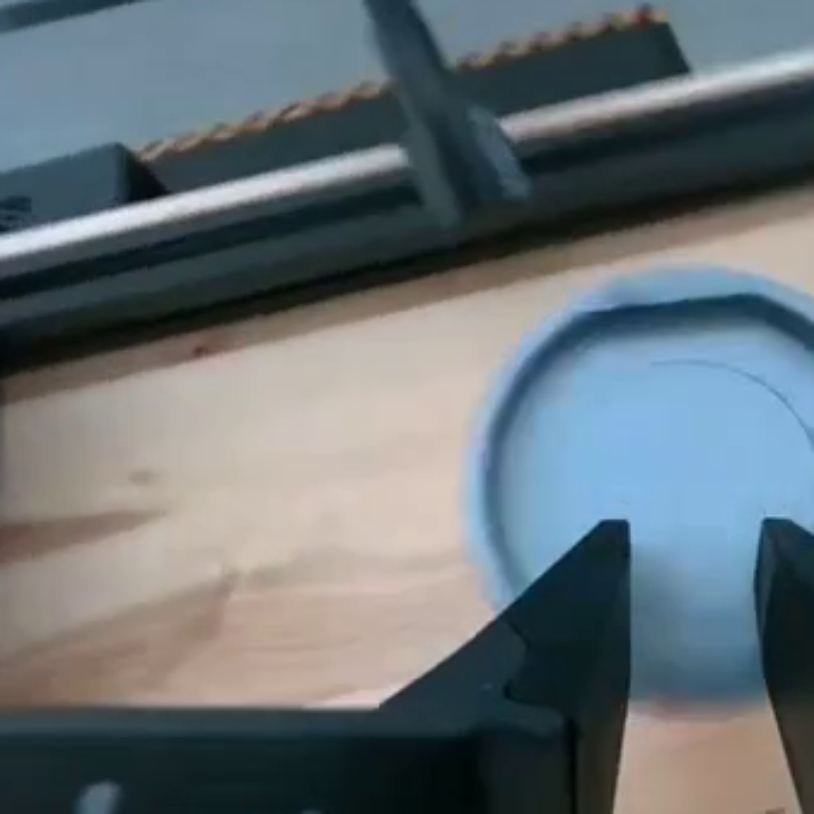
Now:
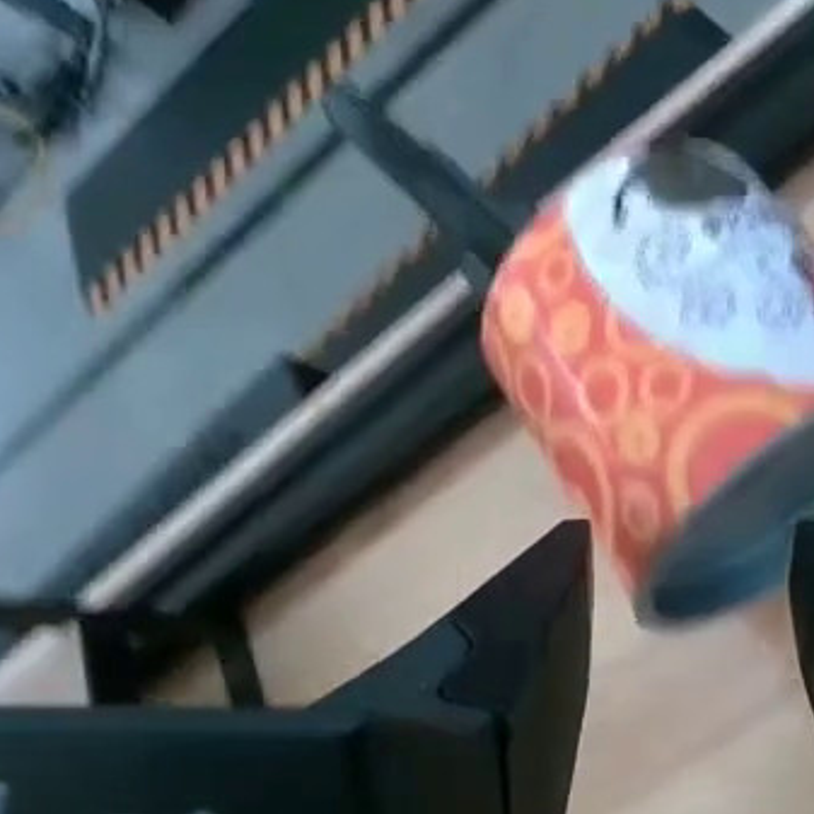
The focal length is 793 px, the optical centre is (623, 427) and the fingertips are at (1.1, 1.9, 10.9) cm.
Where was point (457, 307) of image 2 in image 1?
[377, 177]
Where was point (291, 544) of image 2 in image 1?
[81, 331]
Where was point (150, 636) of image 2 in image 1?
out of view
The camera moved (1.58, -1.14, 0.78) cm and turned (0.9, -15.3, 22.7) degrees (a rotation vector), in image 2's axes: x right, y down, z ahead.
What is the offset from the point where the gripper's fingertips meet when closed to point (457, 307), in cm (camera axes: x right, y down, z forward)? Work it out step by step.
Same point in image 1: (377, 177)
Lens distortion: small
Corrected for the turn = (377, 177) rotated by (-0.9, 15.3, -22.7) degrees = (522, 271)
Parallax in x = 522 - 457 = 65 px
Pixels from centre = 522 - 623 = -101 px
Depth = (focal length · move right - pixels from centre · move ahead) / parallax = (793 · 1.58 - (-101) · 0.78) / 65 = (1252.94 - (-78.78)) / 65 = 1331.72 / 65 = 20.5 cm
Right of the camera = (x - centre x) · depth / focal length = (457 - 623) · 20.5 / 793 = -4.3 cm
Down from the camera = (y - centre y) · depth / focal length = (307 - 427) · 20.5 / 793 = -3.1 cm
Offset = (right, down, depth) - fingertips = (-4.3, -3.1, 20.5) - (1.1, 1.9, 10.9) = (-5.4, -5.0, 9.6) cm
Is that point where the fingertips would close? no
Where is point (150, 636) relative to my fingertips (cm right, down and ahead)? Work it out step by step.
Same point in image 1: out of view, so can't triangulate
Estimated depth ≈ 20.5 cm
Right of the camera ≈ -12.4 cm
Down from the camera ≈ 5.5 cm
Offset = (right, down, depth) - fingertips = (-12.4, 5.5, 20.5) - (1.1, 1.9, 10.9) = (-13.5, 3.6, 9.6) cm
Is that point where the fingertips would close? no
